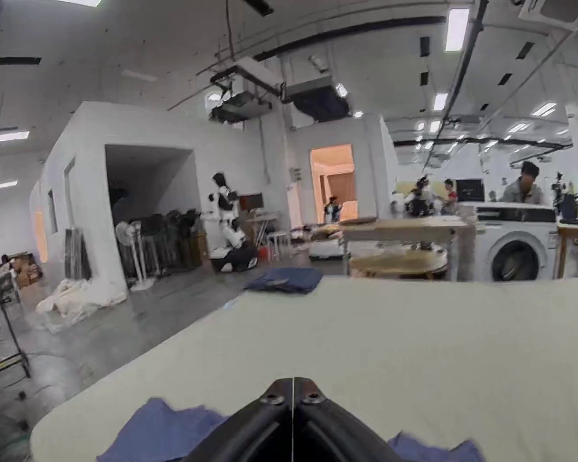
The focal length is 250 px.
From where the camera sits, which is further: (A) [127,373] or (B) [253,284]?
(B) [253,284]

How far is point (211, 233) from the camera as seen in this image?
4972 millimetres

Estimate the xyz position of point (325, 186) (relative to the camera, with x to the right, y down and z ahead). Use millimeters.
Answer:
(971, -1208, 6770)

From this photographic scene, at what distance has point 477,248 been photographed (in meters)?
1.216

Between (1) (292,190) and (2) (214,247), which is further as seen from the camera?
(1) (292,190)

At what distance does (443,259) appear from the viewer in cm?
164.9

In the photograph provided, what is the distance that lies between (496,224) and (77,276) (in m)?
4.838

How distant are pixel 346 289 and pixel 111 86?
6.794m

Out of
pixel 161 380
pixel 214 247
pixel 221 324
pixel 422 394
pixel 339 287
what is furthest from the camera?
pixel 214 247

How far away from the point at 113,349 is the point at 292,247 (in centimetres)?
388.9

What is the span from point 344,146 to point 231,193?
12.277ft

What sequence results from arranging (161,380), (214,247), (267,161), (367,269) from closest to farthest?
1. (161,380)
2. (367,269)
3. (214,247)
4. (267,161)

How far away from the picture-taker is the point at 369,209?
20.178ft

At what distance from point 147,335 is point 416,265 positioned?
228.2cm

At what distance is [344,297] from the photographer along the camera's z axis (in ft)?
2.707

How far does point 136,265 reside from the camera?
350.9 cm

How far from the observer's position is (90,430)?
25.3 centimetres

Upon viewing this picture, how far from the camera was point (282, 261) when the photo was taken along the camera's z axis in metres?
4.245

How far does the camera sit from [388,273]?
5.079 ft

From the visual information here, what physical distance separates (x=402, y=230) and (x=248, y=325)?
3.865ft

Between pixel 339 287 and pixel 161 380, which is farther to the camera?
pixel 339 287

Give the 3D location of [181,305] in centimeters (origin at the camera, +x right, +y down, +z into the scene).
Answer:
(-120.5, 80.5, 256.2)

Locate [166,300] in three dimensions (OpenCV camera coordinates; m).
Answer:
(-1.518, 0.815, 2.806)
